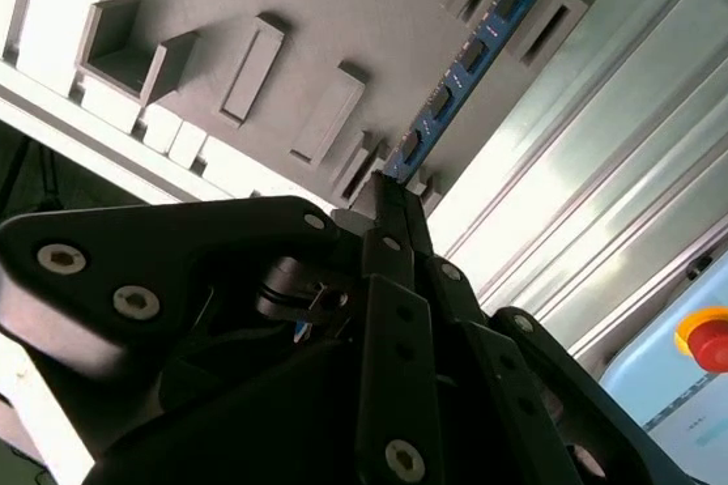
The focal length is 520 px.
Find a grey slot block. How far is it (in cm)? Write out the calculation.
Location: (265, 41)
Endpoints: (232, 123), (271, 24)
Size in pixels = √((271 - 232)² + (123 - 24)²) = 106 px
Actual size ≈ 5.6 cm
Distance = focal length · actual size / size in pixels = 520 · 5.6 / 106 = 27.5 cm
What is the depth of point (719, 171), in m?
0.29
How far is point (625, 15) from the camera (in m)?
0.25
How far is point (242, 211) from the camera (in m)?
0.10
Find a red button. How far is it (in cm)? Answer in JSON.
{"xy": [722, 349], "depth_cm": 28.1}
